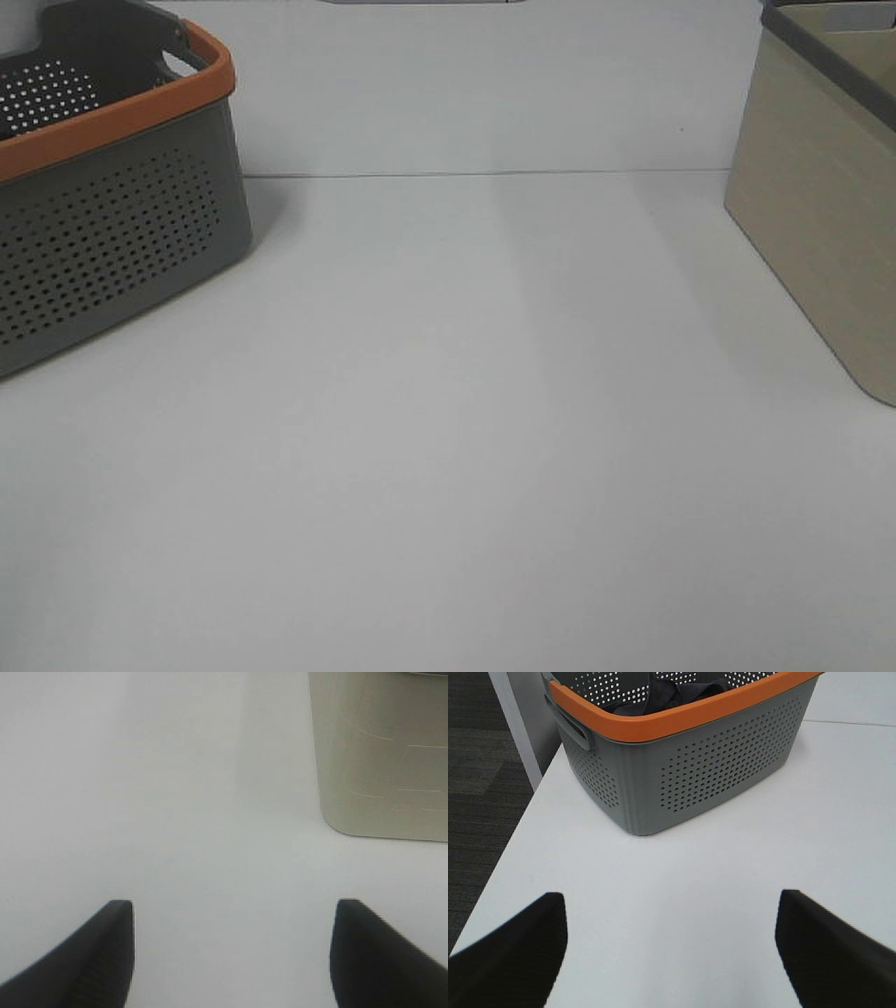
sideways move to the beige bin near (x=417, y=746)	14.4 cm to the right
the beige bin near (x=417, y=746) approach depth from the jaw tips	24.0 cm
